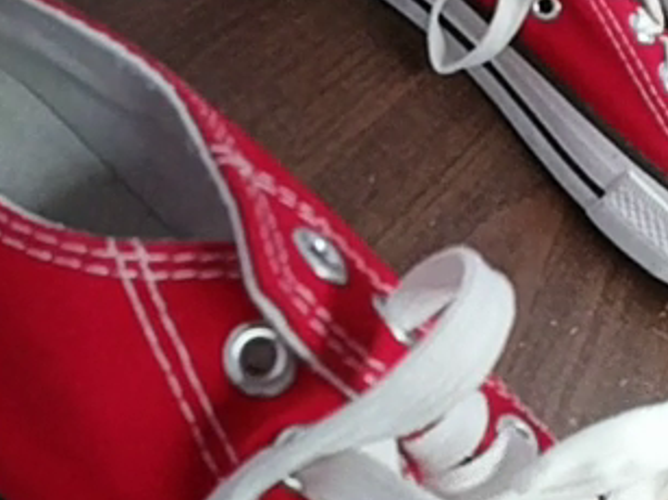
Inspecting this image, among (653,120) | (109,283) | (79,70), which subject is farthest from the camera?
(653,120)

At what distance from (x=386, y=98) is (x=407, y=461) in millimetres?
133

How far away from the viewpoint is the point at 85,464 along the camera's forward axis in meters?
0.09

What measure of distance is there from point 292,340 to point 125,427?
2.6cm

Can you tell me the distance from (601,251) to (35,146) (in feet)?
0.54

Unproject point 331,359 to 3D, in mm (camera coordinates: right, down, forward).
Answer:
(0, 13, 89)

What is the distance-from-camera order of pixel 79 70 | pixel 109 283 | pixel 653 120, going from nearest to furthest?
pixel 109 283
pixel 79 70
pixel 653 120

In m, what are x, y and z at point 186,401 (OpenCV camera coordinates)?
(-0.019, 0.019, 0.092)

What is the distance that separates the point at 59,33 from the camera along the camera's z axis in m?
0.11

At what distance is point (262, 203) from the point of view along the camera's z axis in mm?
95

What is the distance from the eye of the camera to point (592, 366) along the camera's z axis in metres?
0.20

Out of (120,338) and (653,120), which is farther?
(653,120)

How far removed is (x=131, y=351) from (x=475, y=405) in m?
0.05

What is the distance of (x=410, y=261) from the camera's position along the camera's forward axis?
0.19 metres

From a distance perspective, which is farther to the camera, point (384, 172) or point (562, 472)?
point (384, 172)

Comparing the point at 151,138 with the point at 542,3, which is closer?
the point at 151,138

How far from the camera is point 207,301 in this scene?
9.3 cm

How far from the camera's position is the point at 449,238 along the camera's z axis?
0.20 m

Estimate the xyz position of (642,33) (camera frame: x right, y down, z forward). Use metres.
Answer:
(0.088, -0.061, 0.190)

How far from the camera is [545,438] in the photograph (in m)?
0.12

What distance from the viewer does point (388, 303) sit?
0.10 metres

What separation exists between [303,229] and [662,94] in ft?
0.45
